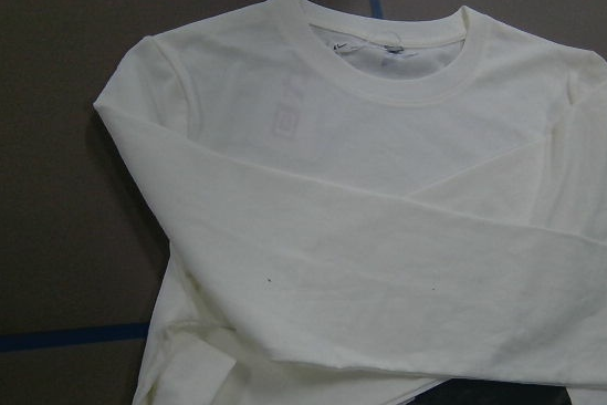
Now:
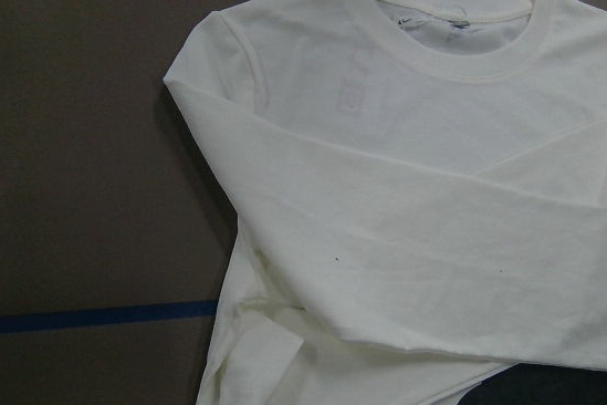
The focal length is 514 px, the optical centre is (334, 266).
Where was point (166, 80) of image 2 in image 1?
[96, 105]
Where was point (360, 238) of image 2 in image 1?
[295, 258]
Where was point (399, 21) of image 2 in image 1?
[334, 46]
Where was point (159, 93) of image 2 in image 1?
[90, 117]
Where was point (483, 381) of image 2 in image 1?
[417, 396]
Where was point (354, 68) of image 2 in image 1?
[290, 92]
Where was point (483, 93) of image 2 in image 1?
[418, 116]
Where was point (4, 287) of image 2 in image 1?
out of view
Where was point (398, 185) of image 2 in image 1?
[333, 206]
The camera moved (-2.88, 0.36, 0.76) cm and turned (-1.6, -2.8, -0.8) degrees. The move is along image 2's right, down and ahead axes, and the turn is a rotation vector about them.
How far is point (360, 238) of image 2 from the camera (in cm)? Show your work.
In image 1: (295, 258)
Lens distortion: small
Corrected for the turn = (295, 258) rotated by (1.6, 2.8, 0.8) degrees = (320, 243)
Disparity in x = 320 − 360 = -40 px
Pixels from centre = 320 − 334 = -14 px
Depth = (focal length × move right − pixels from centre × move ahead) / disparity = (514 × (-2.88) − (-14) × 0.76) / (-40) = (-1480.32 − (-10.64)) / (-40) = -1469.68 / (-40) = 36.7 cm
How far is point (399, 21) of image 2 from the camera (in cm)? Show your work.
In image 1: (334, 46)
Lens distortion: small
Corrected for the turn = (334, 46) rotated by (1.6, 2.8, 0.8) degrees = (363, 29)
Disparity in x = 363 − 399 = -36 px
Pixels from centre = 363 − 334 = 29 px
Depth = (focal length × move right − pixels from centre × move ahead) / disparity = (514 × (-2.88) − 29 × 0.76) / (-36) = (-1480.32 − 22.04) / (-36) = -1502.36 / (-36) = 41.7 cm
